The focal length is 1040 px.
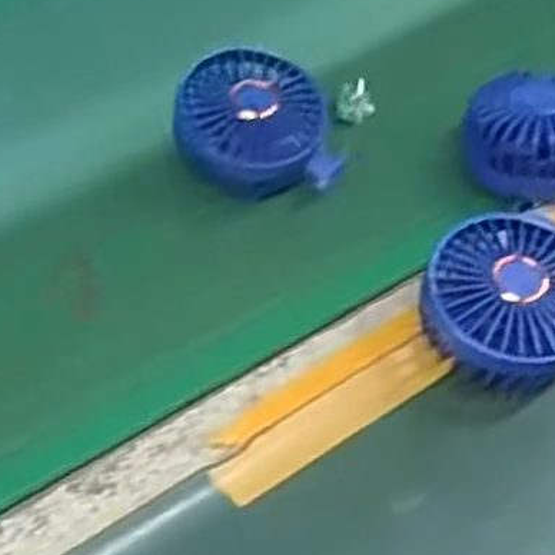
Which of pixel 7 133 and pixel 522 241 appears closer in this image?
pixel 522 241

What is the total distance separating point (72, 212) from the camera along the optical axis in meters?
0.807

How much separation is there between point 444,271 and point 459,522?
122 millimetres

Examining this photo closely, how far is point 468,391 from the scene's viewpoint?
52.7 centimetres

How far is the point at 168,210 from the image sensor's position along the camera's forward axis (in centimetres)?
79.9

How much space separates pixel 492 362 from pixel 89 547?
20.7 cm

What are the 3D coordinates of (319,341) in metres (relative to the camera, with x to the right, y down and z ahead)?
(0.022, 0.033, 0.544)

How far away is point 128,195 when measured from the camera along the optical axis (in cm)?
80.3

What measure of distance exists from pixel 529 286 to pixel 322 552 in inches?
6.49

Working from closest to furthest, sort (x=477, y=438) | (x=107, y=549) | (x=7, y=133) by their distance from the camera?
1. (x=107, y=549)
2. (x=477, y=438)
3. (x=7, y=133)

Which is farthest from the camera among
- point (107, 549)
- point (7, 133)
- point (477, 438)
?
point (7, 133)

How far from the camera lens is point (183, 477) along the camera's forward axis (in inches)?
19.48

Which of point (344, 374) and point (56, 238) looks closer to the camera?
point (344, 374)

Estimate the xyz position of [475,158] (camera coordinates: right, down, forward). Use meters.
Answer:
(0.111, -0.067, 0.590)

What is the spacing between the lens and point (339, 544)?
482 millimetres

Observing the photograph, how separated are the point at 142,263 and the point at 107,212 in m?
0.048

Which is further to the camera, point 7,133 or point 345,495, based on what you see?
point 7,133

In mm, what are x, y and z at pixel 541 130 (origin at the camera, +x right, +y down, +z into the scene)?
(146, -81, 584)

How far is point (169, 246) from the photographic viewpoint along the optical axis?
80.3 centimetres

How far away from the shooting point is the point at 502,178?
0.586 metres

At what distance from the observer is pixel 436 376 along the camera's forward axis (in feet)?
1.719

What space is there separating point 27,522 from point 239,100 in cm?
26.6

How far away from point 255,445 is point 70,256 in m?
0.357
